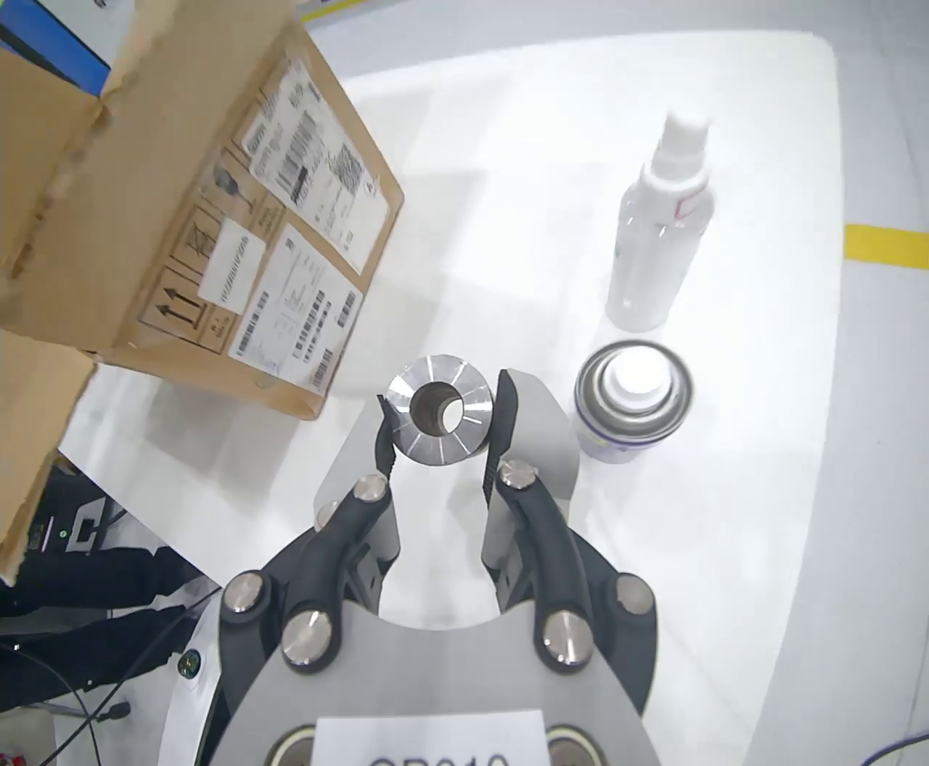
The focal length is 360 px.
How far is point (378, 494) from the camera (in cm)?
8.5
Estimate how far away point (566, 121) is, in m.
0.296
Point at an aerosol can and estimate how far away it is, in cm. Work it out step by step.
Pixel: (631, 415)
Opposite edges: (598, 350), (656, 443)
Apparent span = √((656 − 598)² + (443 − 350)²) = 110 px
Actual span ≈ 4.3 cm
Depth = focal length × actual span ÷ apparent span = 360 × 4.3 ÷ 110 = 14.1 cm
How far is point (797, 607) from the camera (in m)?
0.171
